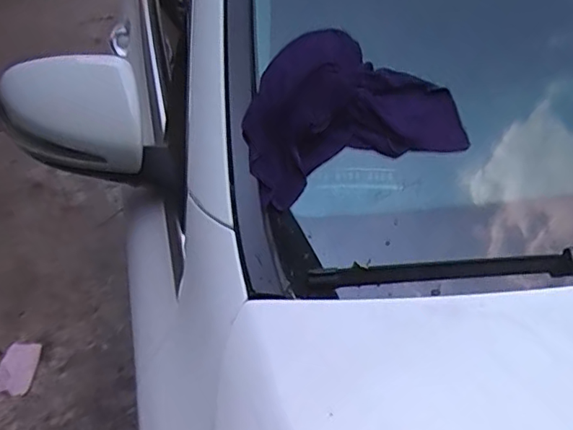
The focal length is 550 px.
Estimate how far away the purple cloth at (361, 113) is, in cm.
61.4
